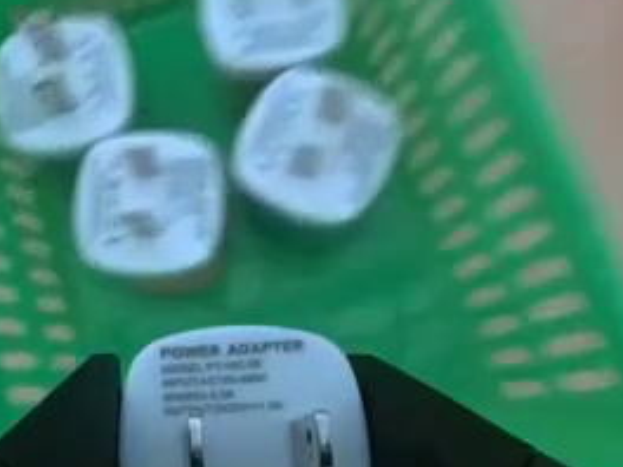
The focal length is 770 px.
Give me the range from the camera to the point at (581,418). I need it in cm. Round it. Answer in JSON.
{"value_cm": 15}
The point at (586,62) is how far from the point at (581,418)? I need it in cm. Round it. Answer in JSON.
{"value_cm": 9}
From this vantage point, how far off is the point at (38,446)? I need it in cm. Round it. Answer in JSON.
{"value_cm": 7}
